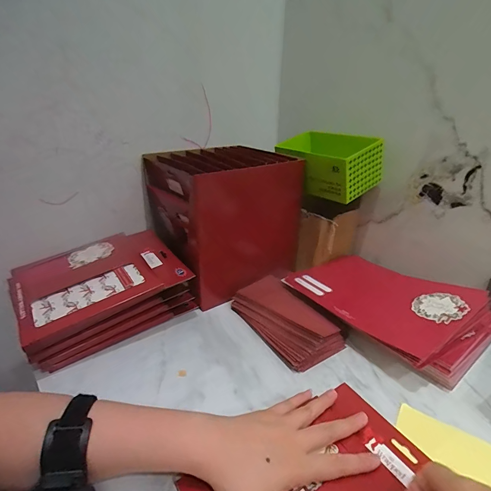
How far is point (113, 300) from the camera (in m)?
0.476
